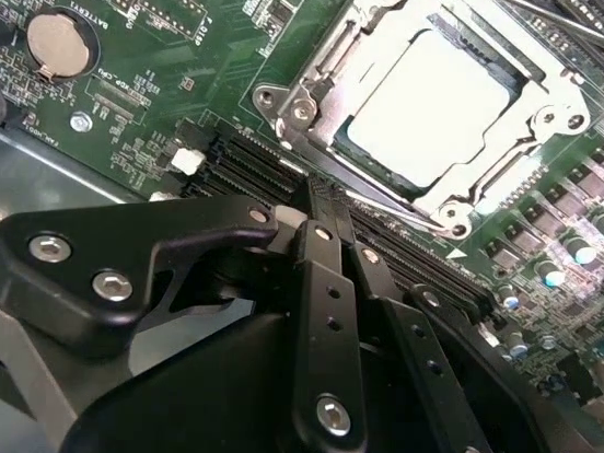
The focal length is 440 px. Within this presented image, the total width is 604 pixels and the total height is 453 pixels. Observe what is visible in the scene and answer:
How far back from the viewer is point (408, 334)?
91mm

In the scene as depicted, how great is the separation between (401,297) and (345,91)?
70mm

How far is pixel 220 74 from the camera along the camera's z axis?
0.15m

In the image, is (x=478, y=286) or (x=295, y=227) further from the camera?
(x=478, y=286)

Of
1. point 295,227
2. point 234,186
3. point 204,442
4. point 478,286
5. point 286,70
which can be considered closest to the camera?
point 204,442

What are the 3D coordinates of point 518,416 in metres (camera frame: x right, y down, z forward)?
(0.044, 0.039, 0.089)

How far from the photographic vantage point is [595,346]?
21.3 cm

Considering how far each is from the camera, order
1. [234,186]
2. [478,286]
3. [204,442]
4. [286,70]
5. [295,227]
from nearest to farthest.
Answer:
[204,442], [295,227], [286,70], [234,186], [478,286]

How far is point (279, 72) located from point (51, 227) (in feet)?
0.32

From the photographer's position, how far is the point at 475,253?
0.609 feet

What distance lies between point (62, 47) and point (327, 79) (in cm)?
8.7

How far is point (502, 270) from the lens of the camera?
0.19 meters

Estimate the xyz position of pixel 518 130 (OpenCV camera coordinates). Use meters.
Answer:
(0.075, -0.033, 0.152)

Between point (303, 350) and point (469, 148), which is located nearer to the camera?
point (303, 350)

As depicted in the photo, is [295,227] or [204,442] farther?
[295,227]

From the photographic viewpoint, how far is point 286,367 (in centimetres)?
7.2

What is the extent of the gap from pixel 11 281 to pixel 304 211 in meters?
0.09

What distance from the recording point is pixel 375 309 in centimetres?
10.2

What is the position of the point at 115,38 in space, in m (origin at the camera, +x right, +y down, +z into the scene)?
(-0.062, -0.063, 0.142)

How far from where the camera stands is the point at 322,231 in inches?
4.85

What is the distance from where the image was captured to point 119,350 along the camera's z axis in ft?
0.23

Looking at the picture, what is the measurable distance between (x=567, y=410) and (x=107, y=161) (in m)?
0.24

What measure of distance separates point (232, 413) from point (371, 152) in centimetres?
11.1
